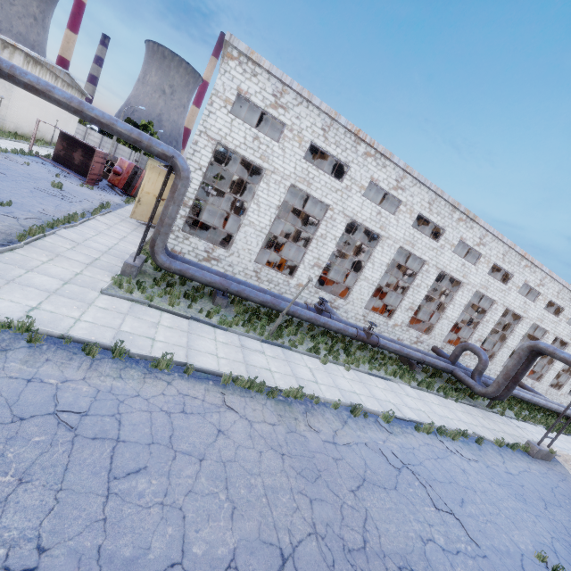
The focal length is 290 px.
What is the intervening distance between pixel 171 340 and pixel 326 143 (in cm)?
1365

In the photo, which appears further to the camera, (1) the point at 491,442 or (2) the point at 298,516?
(1) the point at 491,442

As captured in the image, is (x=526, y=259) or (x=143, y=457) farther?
(x=526, y=259)

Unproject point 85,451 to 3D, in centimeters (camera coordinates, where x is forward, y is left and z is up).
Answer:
(477, 335, -277)

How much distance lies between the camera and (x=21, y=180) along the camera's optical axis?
17031 millimetres

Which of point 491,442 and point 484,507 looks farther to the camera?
point 491,442

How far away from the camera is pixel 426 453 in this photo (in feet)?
32.3

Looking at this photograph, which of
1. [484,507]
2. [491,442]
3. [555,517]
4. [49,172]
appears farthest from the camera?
[49,172]

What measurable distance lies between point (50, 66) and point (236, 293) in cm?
3850

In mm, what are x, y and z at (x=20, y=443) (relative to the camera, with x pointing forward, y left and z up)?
(4426, 4115, -2455)

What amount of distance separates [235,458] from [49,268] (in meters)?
8.72

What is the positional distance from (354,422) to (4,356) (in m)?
9.34

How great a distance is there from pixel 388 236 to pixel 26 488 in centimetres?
1984

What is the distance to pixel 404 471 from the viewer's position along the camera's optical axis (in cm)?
834

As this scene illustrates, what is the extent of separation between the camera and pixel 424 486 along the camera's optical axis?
8109mm

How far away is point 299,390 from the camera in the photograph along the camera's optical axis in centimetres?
977

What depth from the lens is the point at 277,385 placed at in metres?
9.41

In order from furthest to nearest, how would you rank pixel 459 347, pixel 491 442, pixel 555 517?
pixel 459 347 > pixel 491 442 > pixel 555 517

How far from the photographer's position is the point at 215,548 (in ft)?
14.3

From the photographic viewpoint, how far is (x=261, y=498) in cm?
548

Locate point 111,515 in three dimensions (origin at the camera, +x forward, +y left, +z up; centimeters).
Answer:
(414, 252, -333)

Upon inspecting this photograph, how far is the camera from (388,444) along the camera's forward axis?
9.25 m

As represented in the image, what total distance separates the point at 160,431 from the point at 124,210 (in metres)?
21.5
